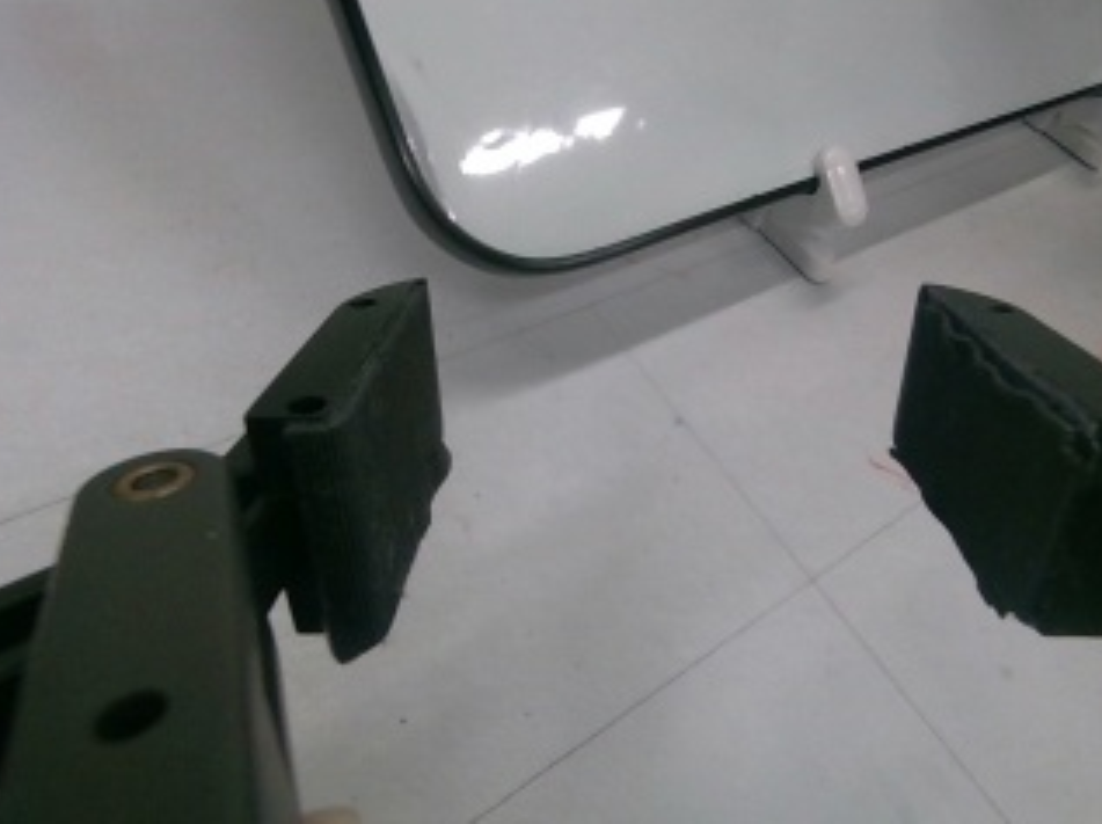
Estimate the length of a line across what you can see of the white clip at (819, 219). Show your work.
True span ≈ 3.1 cm
Edges: (787, 253), (861, 175)
Span in the image = √((861 − 787)² + (253 − 175)²) = 108 px
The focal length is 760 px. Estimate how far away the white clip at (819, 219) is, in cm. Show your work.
Depth = focal length × true span / span in the image = 760 × 3.1 / 108 = 21.8 cm
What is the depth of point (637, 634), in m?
0.155
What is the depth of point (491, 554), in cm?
15.8
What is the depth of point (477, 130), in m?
0.158
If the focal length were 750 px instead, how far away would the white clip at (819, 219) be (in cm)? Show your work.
Depth = focal length × true span / span in the image = 750 × 3.1 / 108 = 21.5 cm
